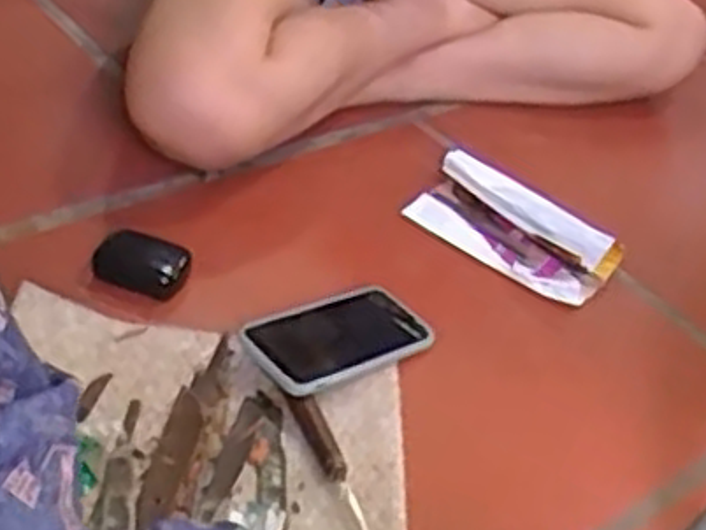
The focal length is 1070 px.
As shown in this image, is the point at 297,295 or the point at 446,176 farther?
the point at 446,176

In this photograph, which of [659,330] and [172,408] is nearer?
[172,408]

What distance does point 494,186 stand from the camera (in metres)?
1.058

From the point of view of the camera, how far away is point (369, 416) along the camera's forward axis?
81.1cm

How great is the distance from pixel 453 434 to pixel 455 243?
182 millimetres

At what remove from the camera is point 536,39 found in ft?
3.931

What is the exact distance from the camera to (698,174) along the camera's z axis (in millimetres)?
1161

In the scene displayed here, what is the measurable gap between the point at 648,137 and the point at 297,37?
46.3 centimetres

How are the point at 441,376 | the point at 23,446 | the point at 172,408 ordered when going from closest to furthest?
the point at 23,446
the point at 172,408
the point at 441,376

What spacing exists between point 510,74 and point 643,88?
155mm

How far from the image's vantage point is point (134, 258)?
915mm

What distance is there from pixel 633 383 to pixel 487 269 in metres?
0.174

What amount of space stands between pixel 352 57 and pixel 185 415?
1.418ft

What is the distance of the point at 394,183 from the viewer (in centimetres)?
106.0

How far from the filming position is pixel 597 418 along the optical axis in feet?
2.875

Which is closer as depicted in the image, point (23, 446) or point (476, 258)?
point (23, 446)

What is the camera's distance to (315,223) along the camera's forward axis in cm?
100.6

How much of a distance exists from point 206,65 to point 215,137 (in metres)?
0.062

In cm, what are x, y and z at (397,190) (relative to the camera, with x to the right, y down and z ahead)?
(4.4, -7.4, 105.3)

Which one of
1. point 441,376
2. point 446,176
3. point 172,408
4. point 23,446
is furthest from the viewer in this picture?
point 446,176

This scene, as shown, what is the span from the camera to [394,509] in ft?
2.461

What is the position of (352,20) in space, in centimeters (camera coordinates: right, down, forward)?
(-0.1, -24.9, 107.7)

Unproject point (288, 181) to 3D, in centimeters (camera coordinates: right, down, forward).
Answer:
(-6.2, -8.1, 104.0)
